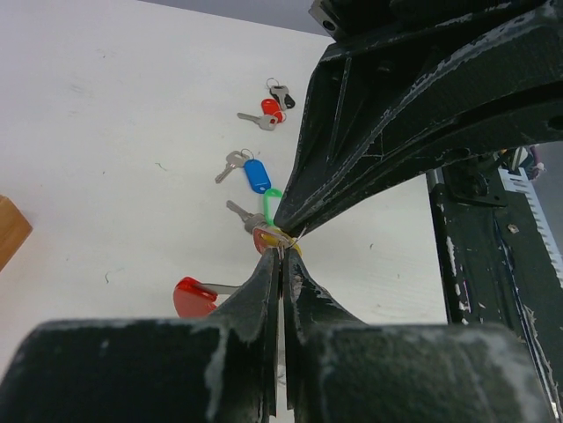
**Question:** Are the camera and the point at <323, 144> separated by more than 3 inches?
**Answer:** yes

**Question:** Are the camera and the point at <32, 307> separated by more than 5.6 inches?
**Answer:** yes

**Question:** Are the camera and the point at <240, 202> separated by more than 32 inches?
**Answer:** no

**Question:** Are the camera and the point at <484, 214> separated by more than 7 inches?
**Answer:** yes

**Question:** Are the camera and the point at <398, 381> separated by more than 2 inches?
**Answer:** no

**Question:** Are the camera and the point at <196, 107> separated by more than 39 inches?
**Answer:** no

